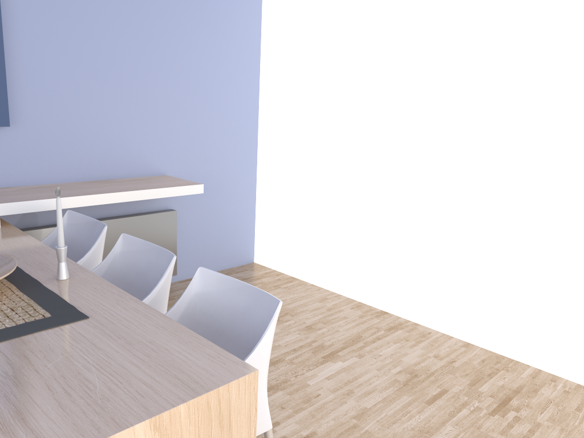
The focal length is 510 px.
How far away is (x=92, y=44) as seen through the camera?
10.3 ft

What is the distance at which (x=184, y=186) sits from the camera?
3.28 metres

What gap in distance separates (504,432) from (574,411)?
0.46 m

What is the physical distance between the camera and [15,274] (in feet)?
6.23

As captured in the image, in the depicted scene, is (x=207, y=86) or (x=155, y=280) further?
(x=207, y=86)

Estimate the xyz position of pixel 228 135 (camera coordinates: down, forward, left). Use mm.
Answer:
(-667, 4036, 503)

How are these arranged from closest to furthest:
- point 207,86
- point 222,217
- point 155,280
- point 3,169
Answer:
1. point 155,280
2. point 3,169
3. point 207,86
4. point 222,217

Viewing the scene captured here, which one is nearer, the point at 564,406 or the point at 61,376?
the point at 61,376

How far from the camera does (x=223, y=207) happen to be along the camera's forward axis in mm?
4138

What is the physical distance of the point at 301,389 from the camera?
2535 mm

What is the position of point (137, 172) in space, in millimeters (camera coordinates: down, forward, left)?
(-324, 3530, 1077)

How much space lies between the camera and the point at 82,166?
3.25 m

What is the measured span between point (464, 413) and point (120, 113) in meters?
2.72

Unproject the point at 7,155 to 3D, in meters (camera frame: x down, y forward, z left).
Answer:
(-0.36, 2.92, 1.64)

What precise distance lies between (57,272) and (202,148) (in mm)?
2144

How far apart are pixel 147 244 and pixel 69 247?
27.7 inches

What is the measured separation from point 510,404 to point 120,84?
2960 mm

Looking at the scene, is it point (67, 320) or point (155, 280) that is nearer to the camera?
point (67, 320)

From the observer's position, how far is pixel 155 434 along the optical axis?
3.65ft

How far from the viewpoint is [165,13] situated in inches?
136

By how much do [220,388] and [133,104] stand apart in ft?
8.66

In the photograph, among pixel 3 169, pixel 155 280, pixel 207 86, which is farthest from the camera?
pixel 207 86

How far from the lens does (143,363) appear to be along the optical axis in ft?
4.33
